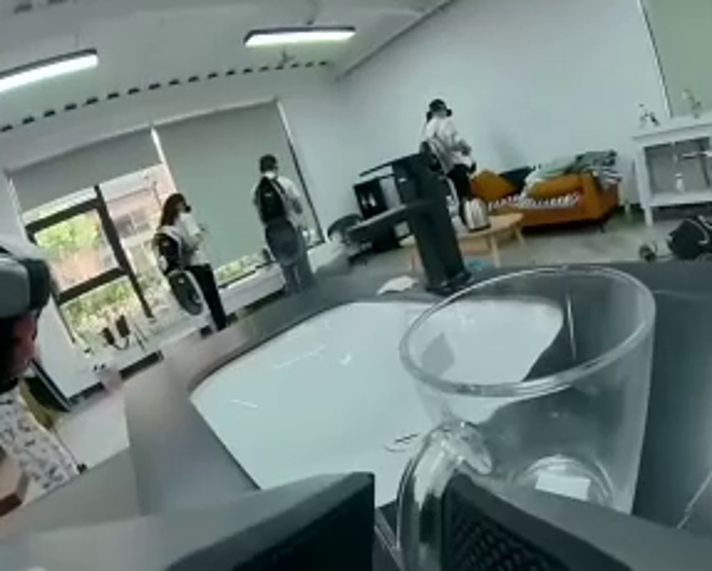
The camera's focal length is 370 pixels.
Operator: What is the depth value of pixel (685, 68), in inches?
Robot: 88 inches
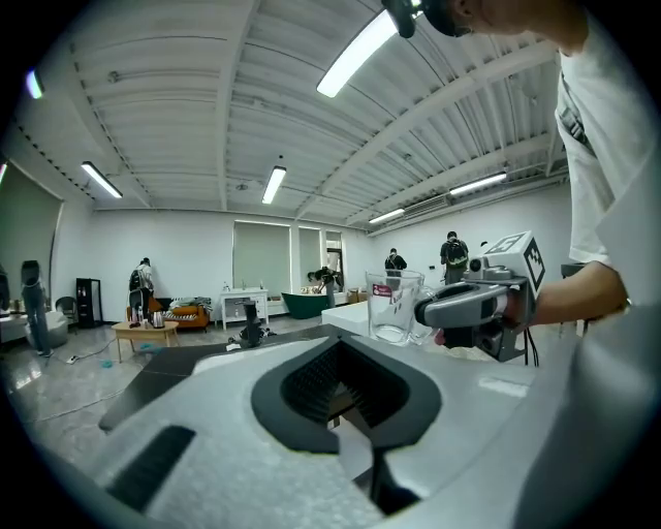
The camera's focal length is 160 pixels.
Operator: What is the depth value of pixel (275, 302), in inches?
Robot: 152 inches
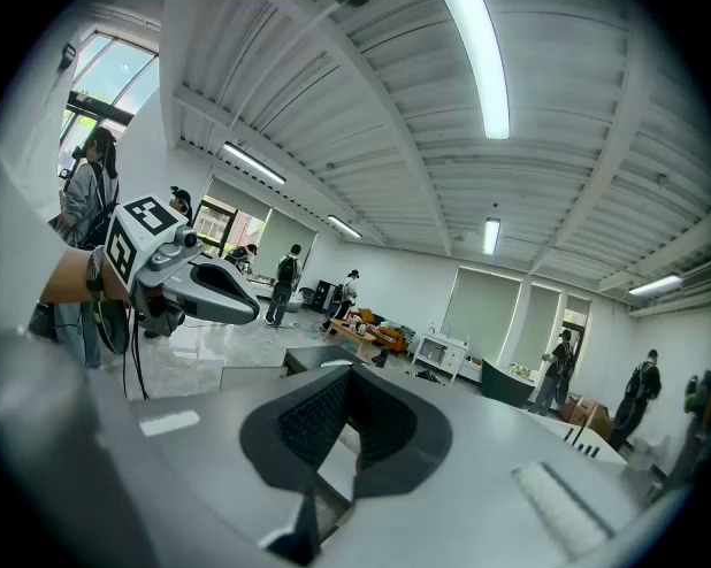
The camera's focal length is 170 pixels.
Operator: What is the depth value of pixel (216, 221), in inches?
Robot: 137 inches
